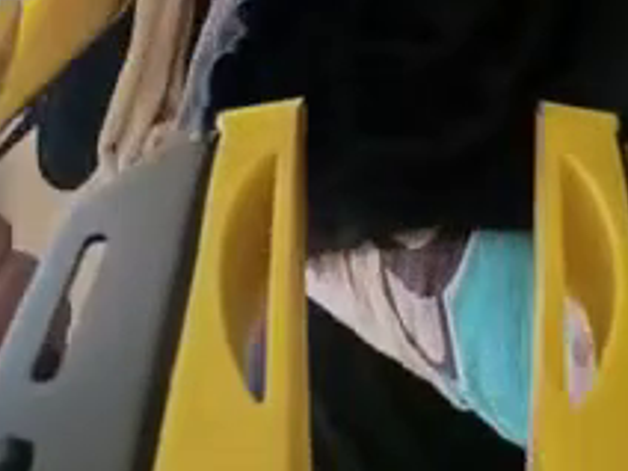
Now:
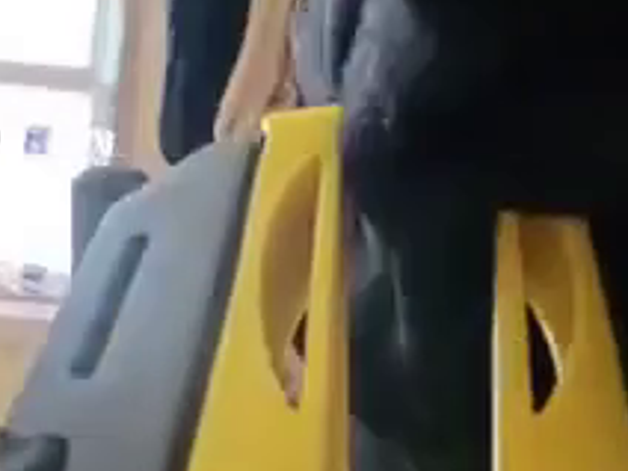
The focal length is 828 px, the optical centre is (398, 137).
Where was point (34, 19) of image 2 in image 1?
out of view
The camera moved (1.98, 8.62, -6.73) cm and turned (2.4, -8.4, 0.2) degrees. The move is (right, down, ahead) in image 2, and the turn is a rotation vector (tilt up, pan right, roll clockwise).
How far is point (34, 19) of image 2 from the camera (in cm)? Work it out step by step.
In image 1: out of view, so can't triangulate
Depth by eye ≈ 214.9 cm
